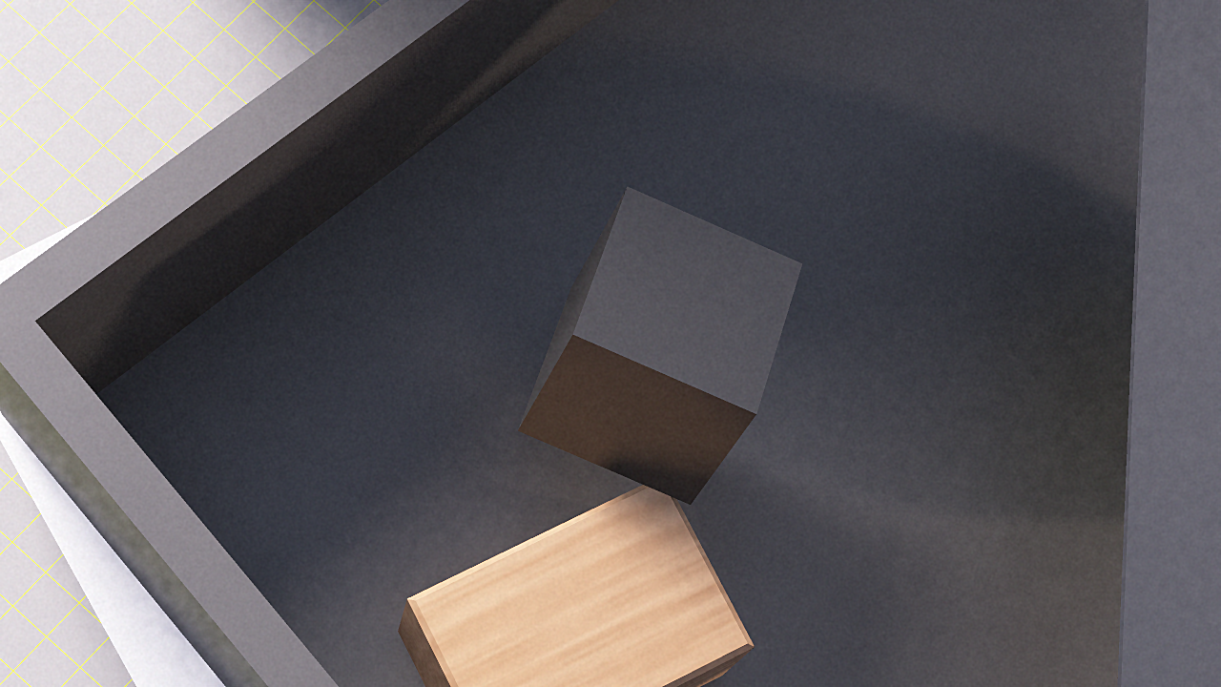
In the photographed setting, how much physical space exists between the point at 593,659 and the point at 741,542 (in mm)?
64

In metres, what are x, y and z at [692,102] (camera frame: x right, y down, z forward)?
(0.019, -0.055, 0.571)

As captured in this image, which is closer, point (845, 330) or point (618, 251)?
point (618, 251)

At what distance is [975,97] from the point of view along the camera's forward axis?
0.581 meters

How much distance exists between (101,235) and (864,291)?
0.181 metres

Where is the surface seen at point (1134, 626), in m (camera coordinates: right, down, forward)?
(0.100, 0.054, 0.473)

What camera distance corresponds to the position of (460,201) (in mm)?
557

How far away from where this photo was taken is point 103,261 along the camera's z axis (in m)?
0.468

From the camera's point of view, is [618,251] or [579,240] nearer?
[618,251]

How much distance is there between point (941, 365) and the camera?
561 millimetres

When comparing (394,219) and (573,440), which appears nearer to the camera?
(573,440)

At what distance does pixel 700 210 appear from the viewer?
1.850ft

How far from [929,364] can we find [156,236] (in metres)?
0.183

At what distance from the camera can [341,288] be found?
0.548 meters

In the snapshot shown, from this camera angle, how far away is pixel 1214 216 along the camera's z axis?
0.472 metres

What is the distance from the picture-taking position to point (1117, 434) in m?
0.562

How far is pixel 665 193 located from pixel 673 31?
0.131ft

